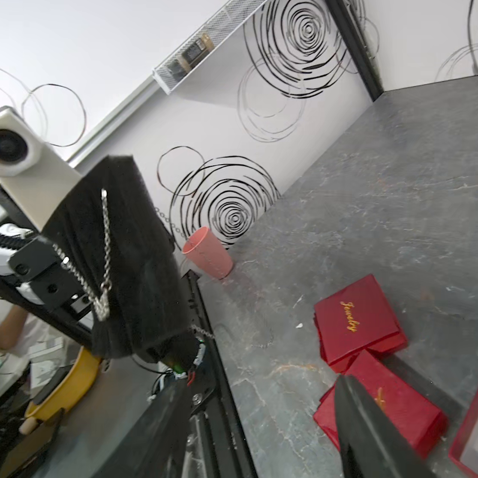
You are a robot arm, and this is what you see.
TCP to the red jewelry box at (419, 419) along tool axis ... 82 mm
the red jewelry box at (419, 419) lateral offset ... Right: 128 mm
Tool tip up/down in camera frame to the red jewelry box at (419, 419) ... Down
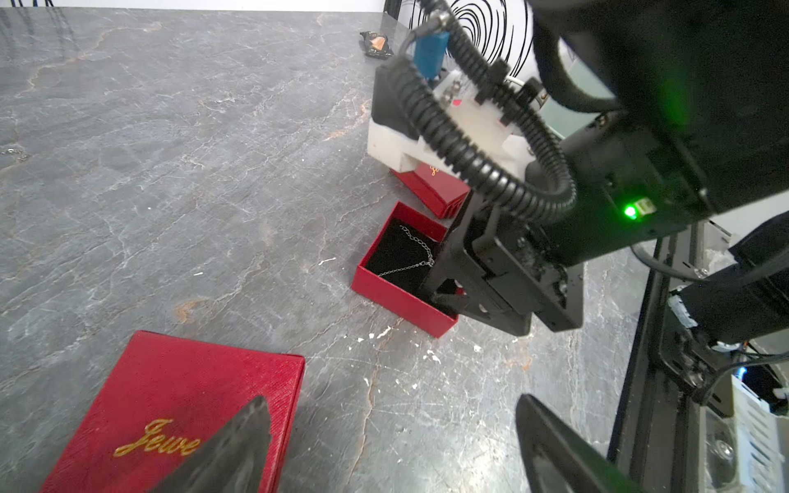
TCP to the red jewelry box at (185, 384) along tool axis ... 28 mm
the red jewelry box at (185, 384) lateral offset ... Left: 99 mm
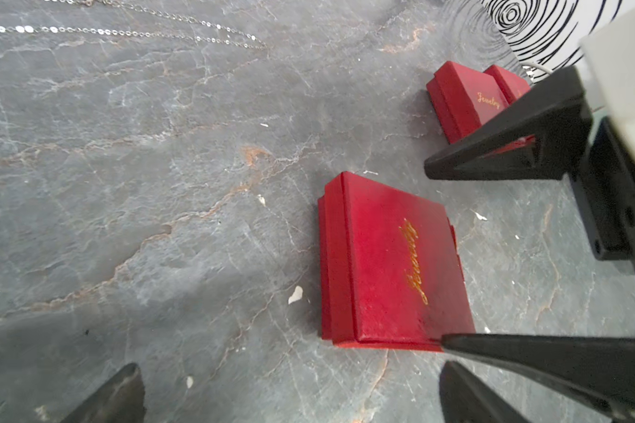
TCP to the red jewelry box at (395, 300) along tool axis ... 55 mm
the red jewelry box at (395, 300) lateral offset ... Right: 52 mm
